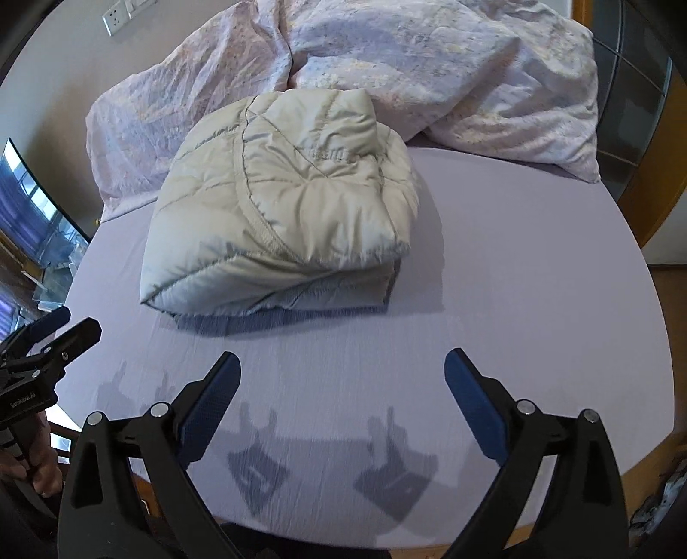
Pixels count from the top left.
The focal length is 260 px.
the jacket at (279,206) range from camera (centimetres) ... 19.2
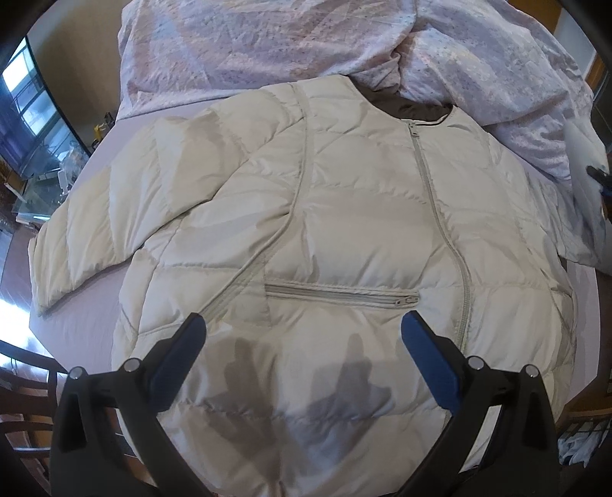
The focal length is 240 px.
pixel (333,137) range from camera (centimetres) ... 25.8
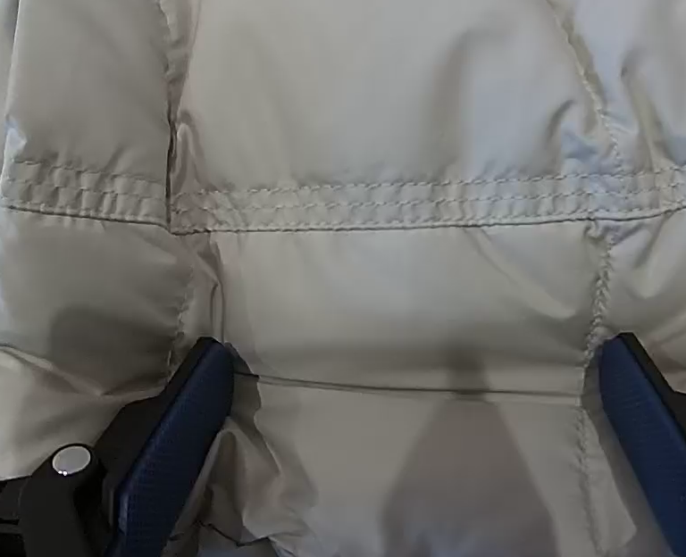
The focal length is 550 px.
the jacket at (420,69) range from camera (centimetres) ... 9.8
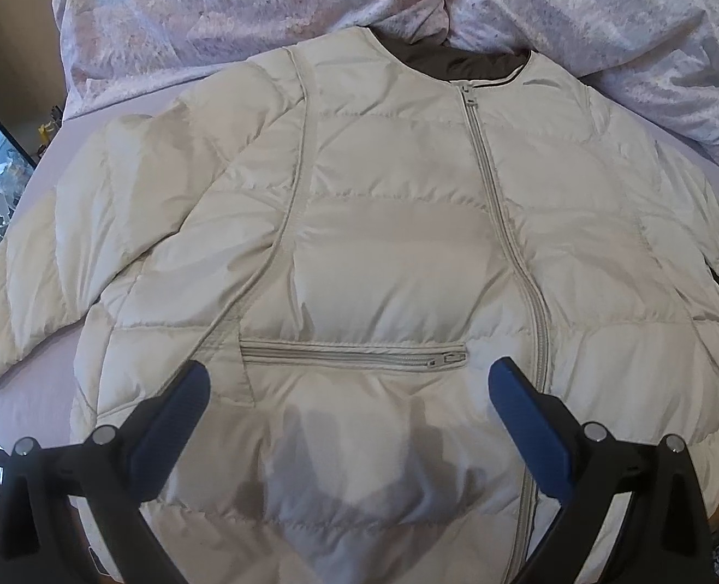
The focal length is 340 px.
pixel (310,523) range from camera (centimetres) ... 14.0
